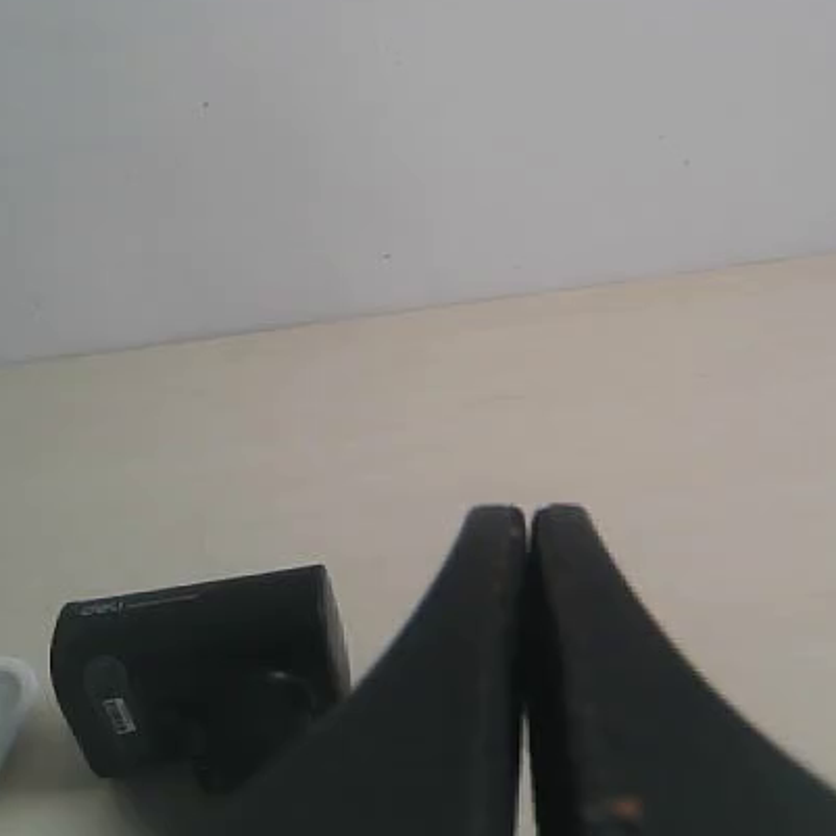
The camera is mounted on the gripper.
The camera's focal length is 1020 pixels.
depth reading for the barcode scanner at (203, 659): 36 cm
the barcode scanner at (203, 659) real width: 10 cm
